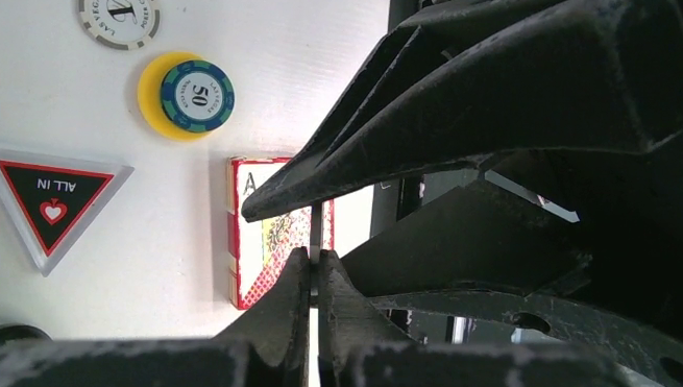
Depth to point [321, 41], please. No need to be exact. 30cm
How far apart, point to point, are point [609, 192] and point [261, 45]? No need to be exact. 23cm
How far away does point [470, 17] sit from the point where this was shot? No need to be exact. 10cm
Checking: how far is point [259, 7] from point [321, 41]? No need to be exact. 5cm
What is the distance between the camera and point [261, 45]? No need to be exact. 28cm
